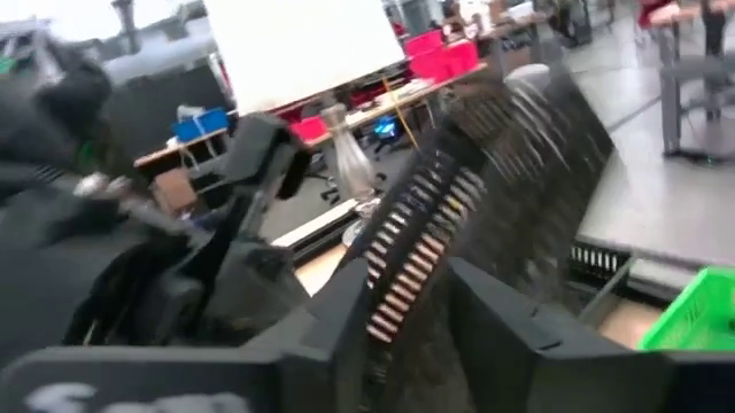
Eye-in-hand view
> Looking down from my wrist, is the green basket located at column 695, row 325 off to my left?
No.
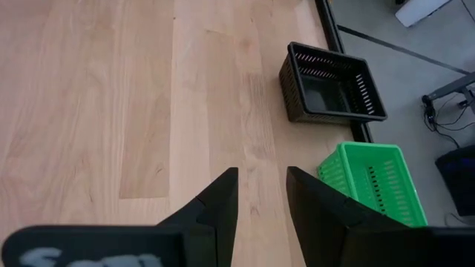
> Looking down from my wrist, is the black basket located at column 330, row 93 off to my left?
No.
